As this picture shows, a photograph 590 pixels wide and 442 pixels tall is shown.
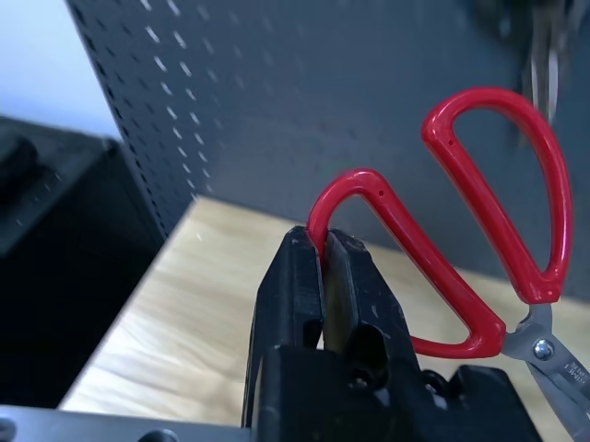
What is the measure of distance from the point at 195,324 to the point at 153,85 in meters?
0.21

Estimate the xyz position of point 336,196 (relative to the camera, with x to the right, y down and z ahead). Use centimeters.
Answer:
(1.4, -0.8, 11.6)

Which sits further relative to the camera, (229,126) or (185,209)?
(185,209)

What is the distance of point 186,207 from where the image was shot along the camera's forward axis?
0.45 meters

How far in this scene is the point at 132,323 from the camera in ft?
1.12

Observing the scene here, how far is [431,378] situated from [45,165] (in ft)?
2.22

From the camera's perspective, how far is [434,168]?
0.946 feet

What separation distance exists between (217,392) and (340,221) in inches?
7.74

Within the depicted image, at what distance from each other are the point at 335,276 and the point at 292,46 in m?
0.20

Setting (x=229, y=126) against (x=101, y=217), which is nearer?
(x=229, y=126)

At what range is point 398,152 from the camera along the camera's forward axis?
0.948 ft

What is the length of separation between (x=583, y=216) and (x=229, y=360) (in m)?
0.31

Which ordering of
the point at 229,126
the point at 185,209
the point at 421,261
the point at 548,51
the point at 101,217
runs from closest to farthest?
the point at 421,261
the point at 548,51
the point at 229,126
the point at 185,209
the point at 101,217

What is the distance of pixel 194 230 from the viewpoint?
0.41 m

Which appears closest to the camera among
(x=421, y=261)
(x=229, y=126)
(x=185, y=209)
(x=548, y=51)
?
(x=421, y=261)

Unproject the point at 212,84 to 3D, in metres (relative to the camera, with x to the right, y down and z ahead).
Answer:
(-0.063, -0.110, 0.291)

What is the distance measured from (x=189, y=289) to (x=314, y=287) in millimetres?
296

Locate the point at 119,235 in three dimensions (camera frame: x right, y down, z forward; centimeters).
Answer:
(-32.0, 2.5, 67.8)

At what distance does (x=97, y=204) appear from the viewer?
0.61 meters

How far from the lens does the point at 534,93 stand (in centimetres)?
21.1

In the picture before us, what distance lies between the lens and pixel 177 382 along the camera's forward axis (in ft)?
1.00

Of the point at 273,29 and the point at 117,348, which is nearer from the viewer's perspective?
the point at 273,29

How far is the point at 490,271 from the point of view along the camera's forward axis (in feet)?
1.20
